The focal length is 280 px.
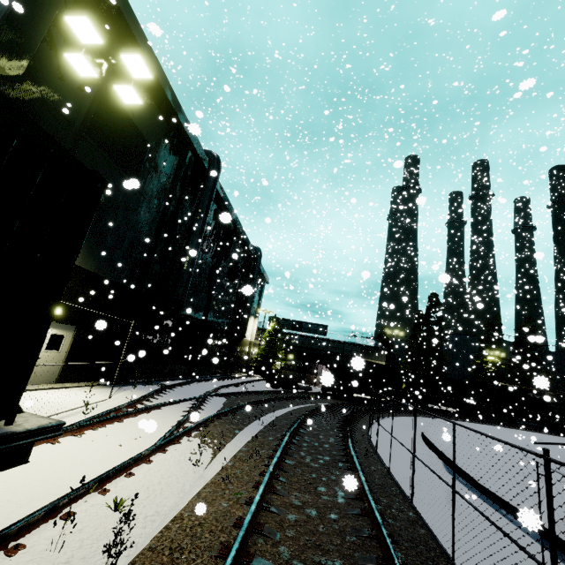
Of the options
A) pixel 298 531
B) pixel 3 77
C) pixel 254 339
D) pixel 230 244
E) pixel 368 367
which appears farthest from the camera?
pixel 254 339

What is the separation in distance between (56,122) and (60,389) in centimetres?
1044

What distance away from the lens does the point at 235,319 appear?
116 feet

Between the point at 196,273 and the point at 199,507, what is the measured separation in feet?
66.7

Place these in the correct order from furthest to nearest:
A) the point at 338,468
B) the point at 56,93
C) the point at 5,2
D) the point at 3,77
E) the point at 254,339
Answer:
the point at 254,339
the point at 56,93
the point at 3,77
the point at 338,468
the point at 5,2

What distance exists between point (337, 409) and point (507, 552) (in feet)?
51.5

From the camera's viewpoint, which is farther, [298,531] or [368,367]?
[368,367]

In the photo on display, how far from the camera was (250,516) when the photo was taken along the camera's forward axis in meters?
4.15

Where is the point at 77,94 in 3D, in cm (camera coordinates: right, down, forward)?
(-814, -747, 1120)

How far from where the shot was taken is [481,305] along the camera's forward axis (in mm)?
7516

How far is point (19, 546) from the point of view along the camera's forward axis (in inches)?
120

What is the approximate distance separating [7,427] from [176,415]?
821 cm

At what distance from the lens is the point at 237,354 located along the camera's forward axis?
38688 millimetres

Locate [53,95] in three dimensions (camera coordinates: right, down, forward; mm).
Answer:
(-8369, -6821, 10320)

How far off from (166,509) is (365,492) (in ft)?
12.9

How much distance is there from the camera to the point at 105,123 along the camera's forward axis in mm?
12844

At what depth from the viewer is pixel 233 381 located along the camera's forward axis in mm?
26938

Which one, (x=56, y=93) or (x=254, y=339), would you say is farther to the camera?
(x=254, y=339)

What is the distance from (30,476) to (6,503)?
866 millimetres

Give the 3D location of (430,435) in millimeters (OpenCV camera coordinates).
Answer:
(8334, 8633, 15922)

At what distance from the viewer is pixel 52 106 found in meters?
10.3

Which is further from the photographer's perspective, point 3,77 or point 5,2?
point 3,77

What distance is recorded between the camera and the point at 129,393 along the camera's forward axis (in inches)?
489
